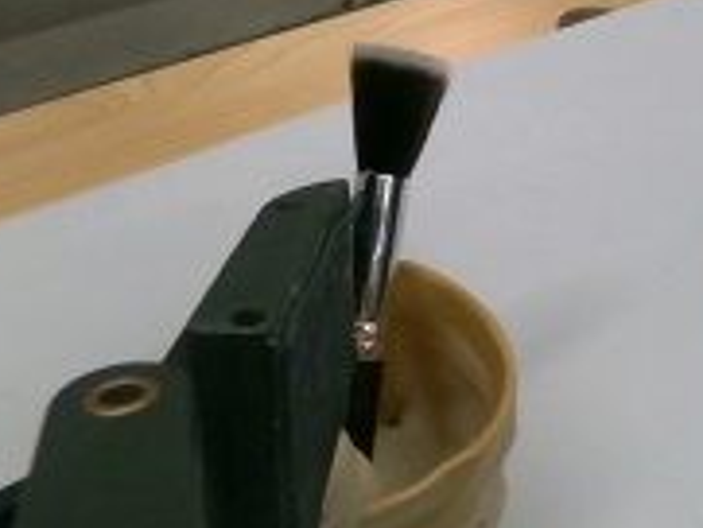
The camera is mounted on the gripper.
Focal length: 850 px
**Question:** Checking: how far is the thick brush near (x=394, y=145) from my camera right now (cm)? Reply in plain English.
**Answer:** The thick brush near (x=394, y=145) sits about 20.2 cm away.

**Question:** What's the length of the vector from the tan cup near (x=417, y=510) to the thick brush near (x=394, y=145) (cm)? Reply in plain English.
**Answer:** It comes to 8.3 cm.

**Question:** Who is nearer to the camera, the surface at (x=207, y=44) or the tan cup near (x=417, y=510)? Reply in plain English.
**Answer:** The tan cup near (x=417, y=510) sits closer.

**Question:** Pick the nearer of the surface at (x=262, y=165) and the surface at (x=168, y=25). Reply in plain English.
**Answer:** The nearer one is the surface at (x=262, y=165).

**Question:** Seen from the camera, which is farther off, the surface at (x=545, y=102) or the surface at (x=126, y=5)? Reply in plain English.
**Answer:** The surface at (x=126, y=5) lies farther out.

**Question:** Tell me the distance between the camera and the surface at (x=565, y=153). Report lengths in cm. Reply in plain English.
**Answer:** About 36.0 cm from the camera.

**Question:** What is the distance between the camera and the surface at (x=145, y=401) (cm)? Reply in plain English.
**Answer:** 7.2 cm, roughly.

